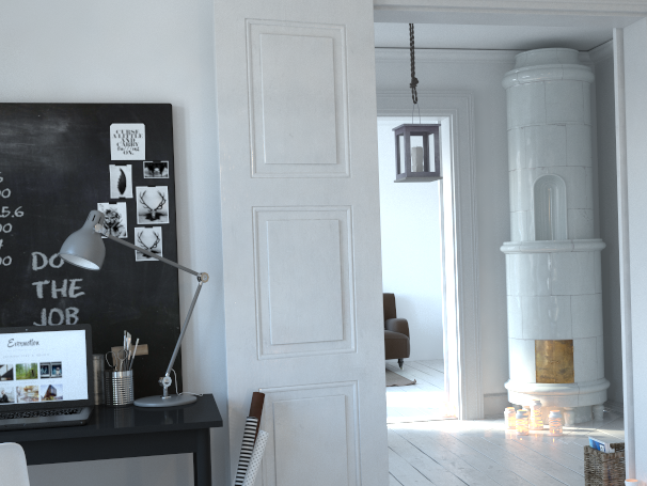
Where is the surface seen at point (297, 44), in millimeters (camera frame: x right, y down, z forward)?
(-102, -794, 3829)

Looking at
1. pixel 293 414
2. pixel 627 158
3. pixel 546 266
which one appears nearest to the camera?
pixel 293 414

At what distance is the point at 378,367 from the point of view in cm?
391

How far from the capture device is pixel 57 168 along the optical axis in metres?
3.73

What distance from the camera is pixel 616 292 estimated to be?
714 centimetres

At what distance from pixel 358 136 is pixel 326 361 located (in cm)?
93

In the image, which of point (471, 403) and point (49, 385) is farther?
point (471, 403)

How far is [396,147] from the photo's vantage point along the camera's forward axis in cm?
558

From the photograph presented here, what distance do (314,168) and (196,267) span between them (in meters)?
0.62

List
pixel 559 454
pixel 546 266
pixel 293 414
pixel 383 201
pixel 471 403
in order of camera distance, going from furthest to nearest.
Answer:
pixel 383 201
pixel 471 403
pixel 546 266
pixel 559 454
pixel 293 414

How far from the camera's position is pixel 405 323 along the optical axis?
10.4 meters

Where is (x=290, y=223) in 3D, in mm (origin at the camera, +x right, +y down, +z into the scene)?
(-128, -76, 3802)

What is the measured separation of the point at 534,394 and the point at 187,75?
3.95 metres

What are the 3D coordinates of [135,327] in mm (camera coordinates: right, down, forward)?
(-739, 333, 3768)

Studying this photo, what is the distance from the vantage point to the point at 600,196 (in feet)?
24.2

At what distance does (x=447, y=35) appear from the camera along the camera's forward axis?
6.70 metres

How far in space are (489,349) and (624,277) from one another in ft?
9.32

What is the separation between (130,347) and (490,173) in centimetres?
429

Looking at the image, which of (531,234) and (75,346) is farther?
(531,234)

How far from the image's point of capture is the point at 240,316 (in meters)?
3.73

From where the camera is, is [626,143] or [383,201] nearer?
[626,143]

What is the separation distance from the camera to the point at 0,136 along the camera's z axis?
146 inches

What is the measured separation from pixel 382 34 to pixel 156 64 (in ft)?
10.1
